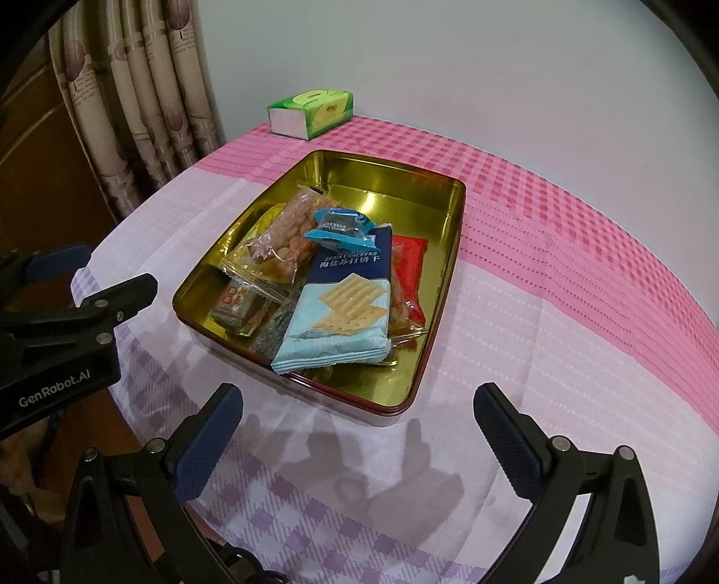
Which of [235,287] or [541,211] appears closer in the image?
[235,287]

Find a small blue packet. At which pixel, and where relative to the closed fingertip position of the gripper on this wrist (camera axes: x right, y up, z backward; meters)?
(343, 229), offset (-0.010, 0.080, -0.027)

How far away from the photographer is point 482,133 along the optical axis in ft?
1.247

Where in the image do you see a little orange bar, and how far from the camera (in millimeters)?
(236, 306), 194 millimeters

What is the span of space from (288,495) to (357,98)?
0.616 m

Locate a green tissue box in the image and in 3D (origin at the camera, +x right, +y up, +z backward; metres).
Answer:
[312, 112], at (-0.074, 0.309, -0.363)

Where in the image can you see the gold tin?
[454,234]

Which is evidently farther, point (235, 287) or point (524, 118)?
point (524, 118)

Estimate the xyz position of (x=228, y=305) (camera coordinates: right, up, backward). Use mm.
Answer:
(-98, -1, -193)

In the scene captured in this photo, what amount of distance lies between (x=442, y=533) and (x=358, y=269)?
0.599 ft

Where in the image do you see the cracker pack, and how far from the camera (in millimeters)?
(341, 314), 141 millimeters

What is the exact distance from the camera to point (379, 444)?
165 millimetres

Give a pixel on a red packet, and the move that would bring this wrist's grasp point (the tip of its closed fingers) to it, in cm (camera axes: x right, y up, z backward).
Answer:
(406, 274), offset (3.7, 6.0, -8.4)

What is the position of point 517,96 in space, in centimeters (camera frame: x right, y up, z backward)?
(25.5, 33.4, -29.3)

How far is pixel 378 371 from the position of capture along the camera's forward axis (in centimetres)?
19.3

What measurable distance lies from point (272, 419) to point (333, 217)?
0.137 m

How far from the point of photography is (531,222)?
11.58 inches

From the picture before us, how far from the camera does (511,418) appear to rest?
7.6cm

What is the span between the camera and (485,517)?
0.132 m

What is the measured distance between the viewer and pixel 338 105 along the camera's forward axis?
1.312 feet

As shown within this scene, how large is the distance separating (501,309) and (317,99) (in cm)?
43.0

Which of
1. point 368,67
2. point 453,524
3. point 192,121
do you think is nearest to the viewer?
point 453,524

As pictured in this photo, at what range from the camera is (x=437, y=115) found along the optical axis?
39.8 cm
